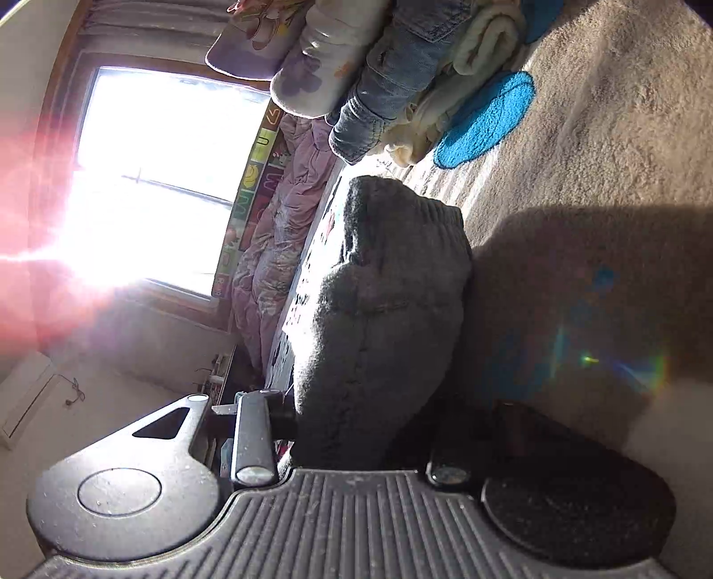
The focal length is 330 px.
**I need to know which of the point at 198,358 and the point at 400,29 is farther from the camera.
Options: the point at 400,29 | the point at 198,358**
the point at 198,358

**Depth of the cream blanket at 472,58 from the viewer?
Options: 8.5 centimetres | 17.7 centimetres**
17.7 centimetres

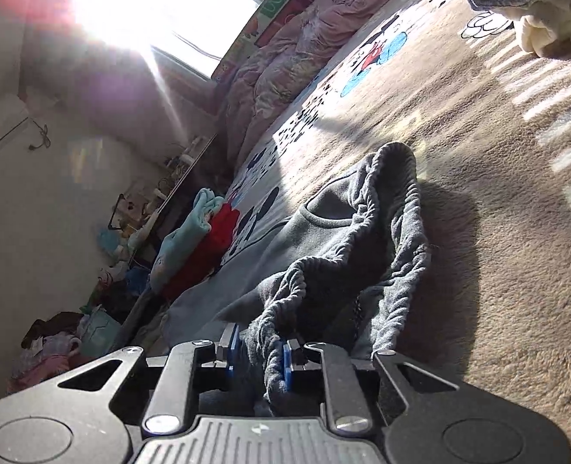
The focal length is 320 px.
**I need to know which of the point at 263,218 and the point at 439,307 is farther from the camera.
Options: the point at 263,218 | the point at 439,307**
the point at 263,218

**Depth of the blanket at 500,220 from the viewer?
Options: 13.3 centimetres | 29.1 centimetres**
13.3 centimetres

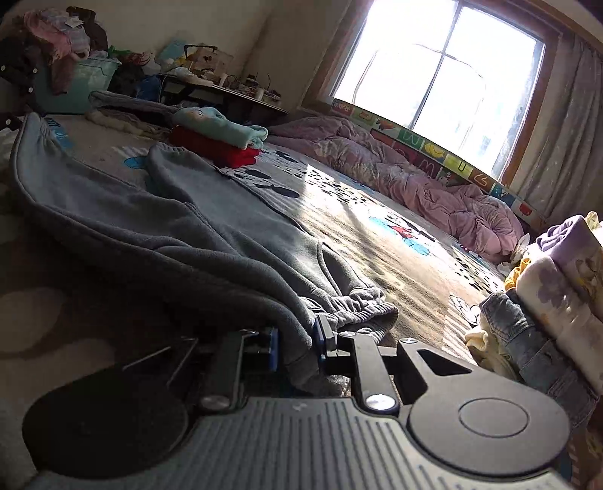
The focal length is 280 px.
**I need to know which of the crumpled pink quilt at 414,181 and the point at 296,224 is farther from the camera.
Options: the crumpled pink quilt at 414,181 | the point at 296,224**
the crumpled pink quilt at 414,181

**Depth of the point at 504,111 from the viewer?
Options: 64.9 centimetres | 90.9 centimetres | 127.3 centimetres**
127.3 centimetres

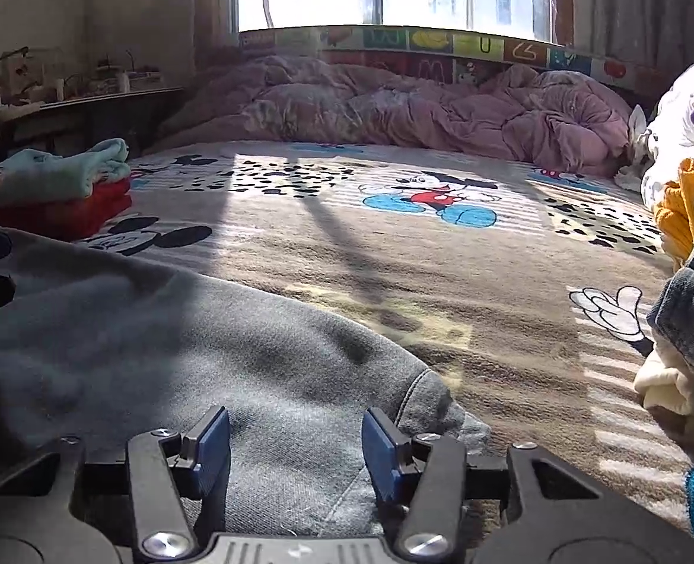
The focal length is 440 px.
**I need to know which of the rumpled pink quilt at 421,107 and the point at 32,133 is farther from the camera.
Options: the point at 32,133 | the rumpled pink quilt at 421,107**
the point at 32,133

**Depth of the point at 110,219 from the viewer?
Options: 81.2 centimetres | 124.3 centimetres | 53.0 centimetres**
53.0 centimetres

